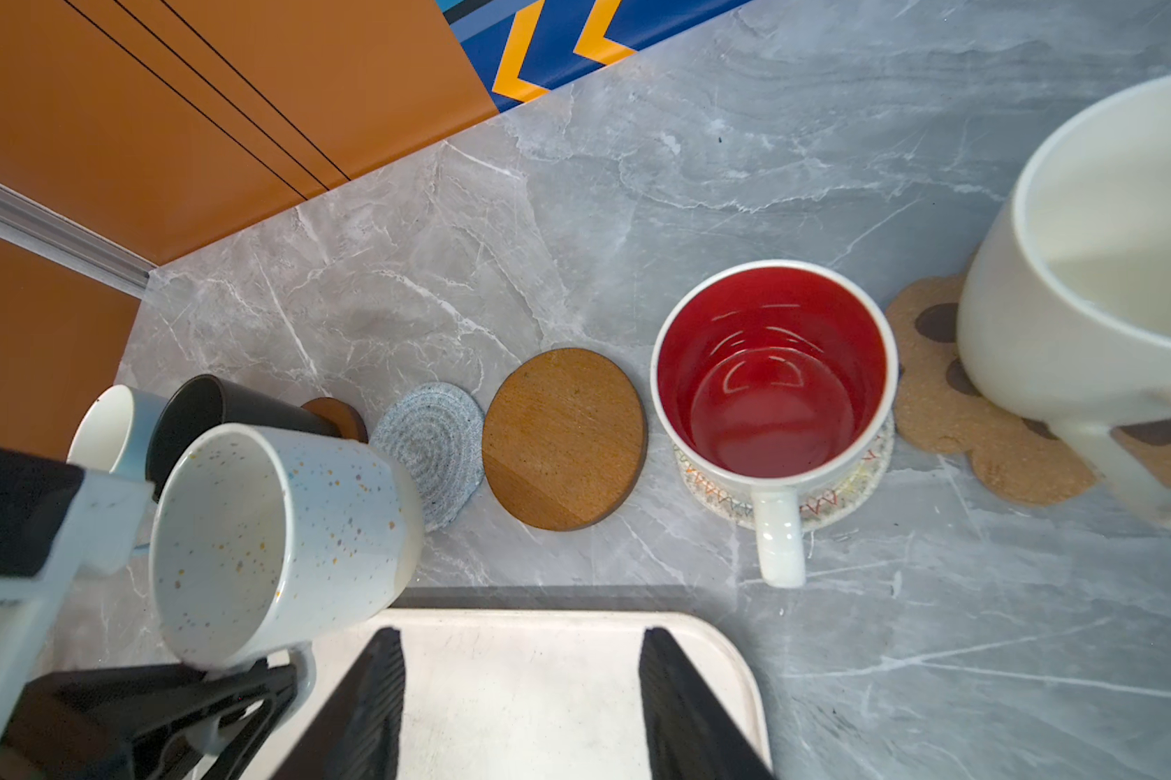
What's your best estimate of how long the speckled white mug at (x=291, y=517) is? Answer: 11.6 cm
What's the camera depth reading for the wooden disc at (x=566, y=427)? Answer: 29.2 cm
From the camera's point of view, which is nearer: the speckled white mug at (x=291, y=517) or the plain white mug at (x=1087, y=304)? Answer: the plain white mug
